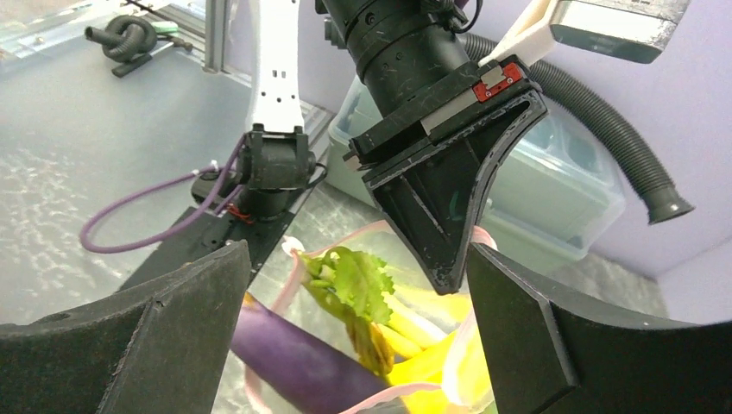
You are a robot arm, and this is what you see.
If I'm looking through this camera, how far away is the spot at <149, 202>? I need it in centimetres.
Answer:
49.5 centimetres
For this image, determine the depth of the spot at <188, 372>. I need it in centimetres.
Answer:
10.1 centimetres
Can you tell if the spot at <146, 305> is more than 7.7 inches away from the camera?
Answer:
No
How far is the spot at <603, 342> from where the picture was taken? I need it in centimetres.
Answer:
6.2 centimetres
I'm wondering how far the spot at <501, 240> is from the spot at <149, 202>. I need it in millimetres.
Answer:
499 millimetres
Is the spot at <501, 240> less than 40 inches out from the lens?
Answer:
Yes
